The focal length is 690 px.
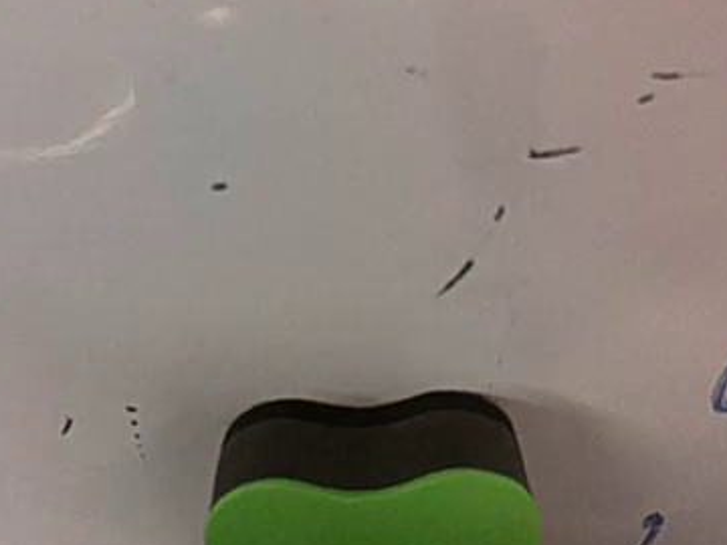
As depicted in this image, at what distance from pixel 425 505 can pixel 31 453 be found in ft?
0.193

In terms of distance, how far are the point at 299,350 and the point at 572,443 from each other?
41 millimetres

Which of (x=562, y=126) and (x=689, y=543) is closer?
(x=562, y=126)

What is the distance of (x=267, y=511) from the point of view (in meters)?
0.071

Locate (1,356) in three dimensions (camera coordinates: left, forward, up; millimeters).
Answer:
(47, 80, -11)

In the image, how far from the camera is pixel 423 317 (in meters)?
0.077

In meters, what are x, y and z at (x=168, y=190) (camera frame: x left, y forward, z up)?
(0.020, 0.067, 0.008)

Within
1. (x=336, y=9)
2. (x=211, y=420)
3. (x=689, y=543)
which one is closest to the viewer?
(x=336, y=9)

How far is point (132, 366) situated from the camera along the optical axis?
0.080 m

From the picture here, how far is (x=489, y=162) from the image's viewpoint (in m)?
0.066

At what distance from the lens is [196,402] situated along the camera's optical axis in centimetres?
8.4

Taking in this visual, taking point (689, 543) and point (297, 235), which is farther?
point (689, 543)

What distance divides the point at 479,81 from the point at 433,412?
40 mm

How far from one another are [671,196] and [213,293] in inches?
1.99

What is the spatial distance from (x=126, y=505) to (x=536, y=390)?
63 mm

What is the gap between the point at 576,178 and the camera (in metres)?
0.067

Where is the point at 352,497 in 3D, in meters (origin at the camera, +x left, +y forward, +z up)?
(0.001, 0.070, -0.024)

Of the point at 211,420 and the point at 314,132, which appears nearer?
the point at 314,132

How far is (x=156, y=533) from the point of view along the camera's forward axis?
0.335 ft

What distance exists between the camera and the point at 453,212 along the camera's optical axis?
0.069 m

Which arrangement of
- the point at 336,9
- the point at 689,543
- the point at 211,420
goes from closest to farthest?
the point at 336,9
the point at 211,420
the point at 689,543

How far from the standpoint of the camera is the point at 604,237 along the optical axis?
7.1cm
